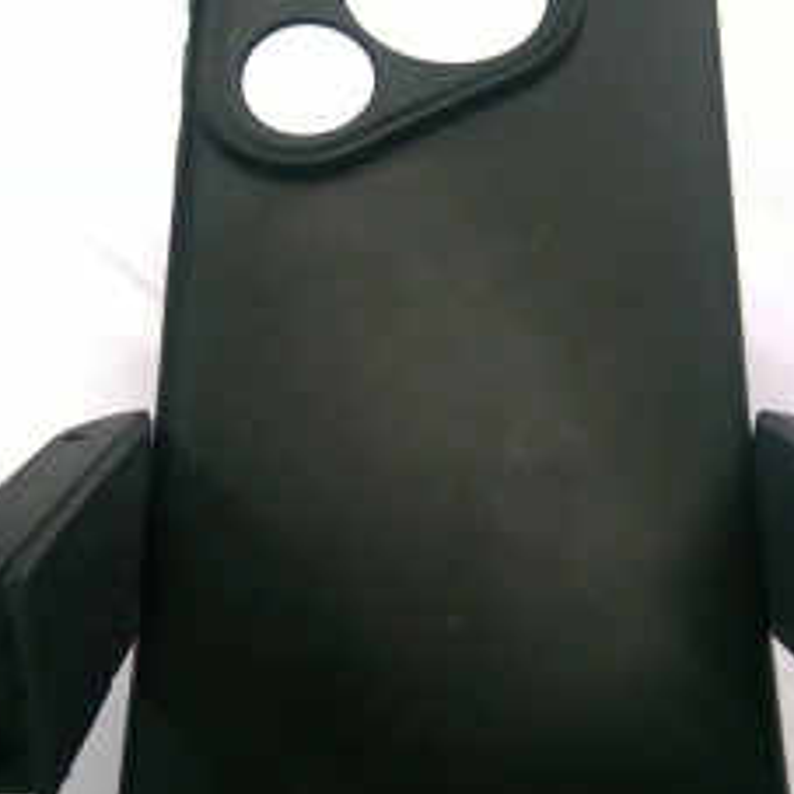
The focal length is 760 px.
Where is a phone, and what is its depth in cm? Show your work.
Pixel: (452, 648)
Opposite edges: (159, 417), (746, 417)
Apparent size = 746 - 159 = 587 px
Real size ≈ 6.7 cm
Depth = focal length * real size / apparent size = 760 * 6.7 / 587 = 8.7 cm
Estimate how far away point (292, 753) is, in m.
0.078
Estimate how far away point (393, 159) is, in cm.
9.5
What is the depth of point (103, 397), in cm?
18.0
